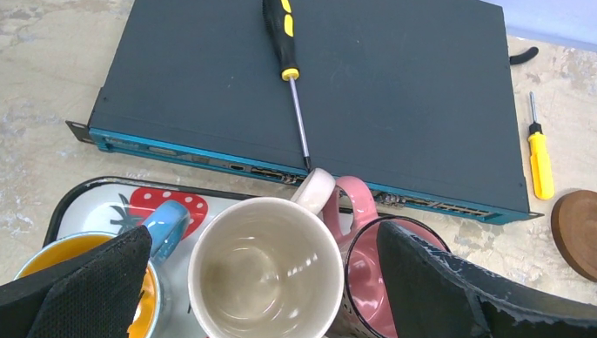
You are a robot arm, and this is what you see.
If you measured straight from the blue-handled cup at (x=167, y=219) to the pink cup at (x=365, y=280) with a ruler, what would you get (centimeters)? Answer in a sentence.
Measured in 3D, the distance from the blue-handled cup at (x=167, y=219) to the pink cup at (x=365, y=280) is 14.0 cm.
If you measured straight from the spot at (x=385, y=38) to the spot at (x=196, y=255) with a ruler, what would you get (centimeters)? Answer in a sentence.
Measured in 3D, the distance from the spot at (x=385, y=38) to the spot at (x=196, y=255) is 33.4 cm.
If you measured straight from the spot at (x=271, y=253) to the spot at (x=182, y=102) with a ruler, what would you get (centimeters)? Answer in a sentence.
Measured in 3D, the distance from the spot at (x=271, y=253) to the spot at (x=182, y=102) is 16.1 cm.
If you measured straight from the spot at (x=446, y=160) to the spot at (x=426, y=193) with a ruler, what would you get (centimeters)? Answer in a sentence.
Measured in 3D, the distance from the spot at (x=446, y=160) to the spot at (x=426, y=193) is 4.6 cm.
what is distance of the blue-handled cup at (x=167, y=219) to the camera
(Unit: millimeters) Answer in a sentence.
The blue-handled cup at (x=167, y=219) is at a depth of 252 mm.
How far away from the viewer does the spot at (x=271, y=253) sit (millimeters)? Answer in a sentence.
From the lens, the spot at (x=271, y=253) is about 320 mm away.
